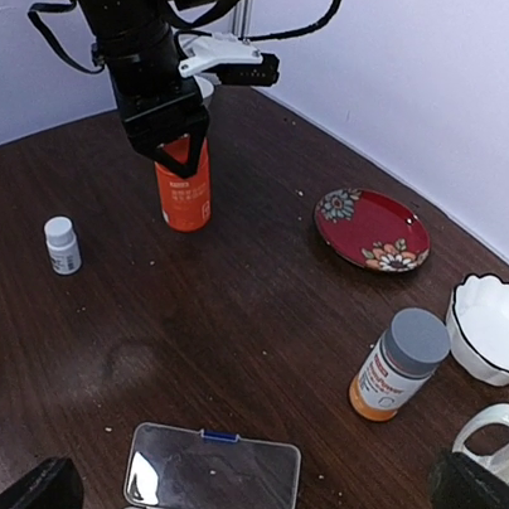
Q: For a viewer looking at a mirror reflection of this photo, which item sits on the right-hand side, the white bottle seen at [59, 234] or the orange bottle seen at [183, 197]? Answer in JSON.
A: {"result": "the white bottle"}
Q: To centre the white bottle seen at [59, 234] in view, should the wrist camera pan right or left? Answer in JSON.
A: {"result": "left"}
